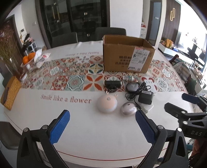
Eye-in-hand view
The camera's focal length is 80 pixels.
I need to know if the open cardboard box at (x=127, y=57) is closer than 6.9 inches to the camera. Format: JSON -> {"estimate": false}
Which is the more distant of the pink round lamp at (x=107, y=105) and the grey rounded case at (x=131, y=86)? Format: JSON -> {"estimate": "grey rounded case"}
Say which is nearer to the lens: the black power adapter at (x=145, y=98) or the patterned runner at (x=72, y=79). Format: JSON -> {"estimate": "black power adapter"}
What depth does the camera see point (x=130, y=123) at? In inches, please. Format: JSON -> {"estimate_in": 9.8}
